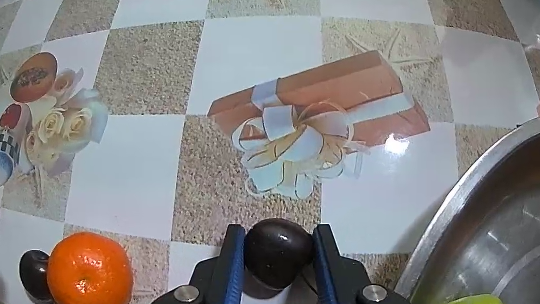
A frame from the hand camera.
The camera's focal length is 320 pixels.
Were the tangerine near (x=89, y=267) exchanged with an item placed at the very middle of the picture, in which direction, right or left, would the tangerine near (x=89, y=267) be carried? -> right
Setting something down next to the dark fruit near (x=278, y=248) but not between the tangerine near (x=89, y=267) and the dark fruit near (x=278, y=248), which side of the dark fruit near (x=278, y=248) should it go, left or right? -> right
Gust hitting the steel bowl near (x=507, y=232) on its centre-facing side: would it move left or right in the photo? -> right
